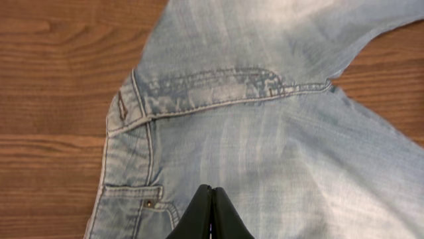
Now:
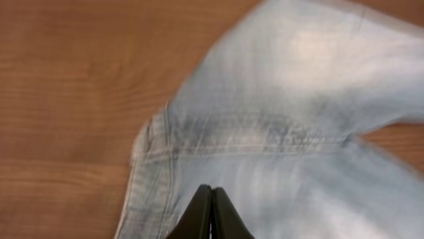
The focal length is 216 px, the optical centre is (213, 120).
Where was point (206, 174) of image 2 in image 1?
[187, 140]
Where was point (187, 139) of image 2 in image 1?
[163, 107]
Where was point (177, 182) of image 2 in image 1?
[157, 150]
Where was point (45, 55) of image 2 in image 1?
out of view
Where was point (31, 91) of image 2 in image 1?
out of view
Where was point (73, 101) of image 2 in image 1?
[34, 67]
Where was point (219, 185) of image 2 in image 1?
[202, 152]
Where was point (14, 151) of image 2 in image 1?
out of view
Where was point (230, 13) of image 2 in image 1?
out of view
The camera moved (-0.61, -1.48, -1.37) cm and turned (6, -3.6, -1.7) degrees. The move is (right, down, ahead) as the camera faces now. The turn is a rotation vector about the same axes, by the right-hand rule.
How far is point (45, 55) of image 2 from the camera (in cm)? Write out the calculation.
Match in image 1: out of view, so can't triangulate
Depth ≈ 26.4 cm
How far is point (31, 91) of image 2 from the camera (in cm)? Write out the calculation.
Match in image 1: out of view, so can't triangulate
Depth ≈ 25.2 cm
